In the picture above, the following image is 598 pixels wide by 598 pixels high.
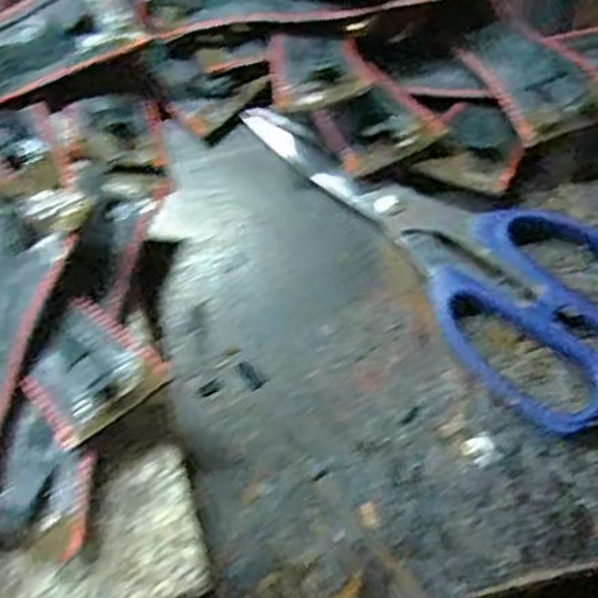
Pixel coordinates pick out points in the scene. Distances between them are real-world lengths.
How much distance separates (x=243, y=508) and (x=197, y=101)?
17.2cm

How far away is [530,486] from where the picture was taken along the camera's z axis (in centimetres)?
29.0

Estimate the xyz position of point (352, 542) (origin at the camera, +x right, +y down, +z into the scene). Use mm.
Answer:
(19, 87, 282)

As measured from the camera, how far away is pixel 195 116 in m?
0.337

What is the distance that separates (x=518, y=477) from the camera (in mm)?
290

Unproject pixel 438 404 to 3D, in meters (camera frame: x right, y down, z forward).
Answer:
(0.052, 0.040, 0.299)

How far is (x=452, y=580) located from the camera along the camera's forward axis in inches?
10.97

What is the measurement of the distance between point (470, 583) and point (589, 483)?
5.7cm

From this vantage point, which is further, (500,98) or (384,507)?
(500,98)

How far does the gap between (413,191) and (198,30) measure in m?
0.117

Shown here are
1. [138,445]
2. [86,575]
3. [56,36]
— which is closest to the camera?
[86,575]

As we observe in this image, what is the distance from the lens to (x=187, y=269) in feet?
1.040

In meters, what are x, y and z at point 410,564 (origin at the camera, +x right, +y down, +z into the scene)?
(0.039, 0.093, 0.280)

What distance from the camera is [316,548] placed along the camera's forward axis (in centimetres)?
28.0

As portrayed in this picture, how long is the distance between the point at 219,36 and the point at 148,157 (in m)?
0.064

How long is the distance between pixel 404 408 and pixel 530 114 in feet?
0.425

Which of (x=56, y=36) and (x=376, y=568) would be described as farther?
(x=56, y=36)

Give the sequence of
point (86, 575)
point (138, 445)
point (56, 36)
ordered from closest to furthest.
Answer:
point (86, 575) → point (138, 445) → point (56, 36)

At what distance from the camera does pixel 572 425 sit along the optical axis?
28.9 centimetres

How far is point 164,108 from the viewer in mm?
335

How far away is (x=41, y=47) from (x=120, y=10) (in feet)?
0.119

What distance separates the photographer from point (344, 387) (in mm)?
301

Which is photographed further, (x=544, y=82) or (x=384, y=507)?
(x=544, y=82)
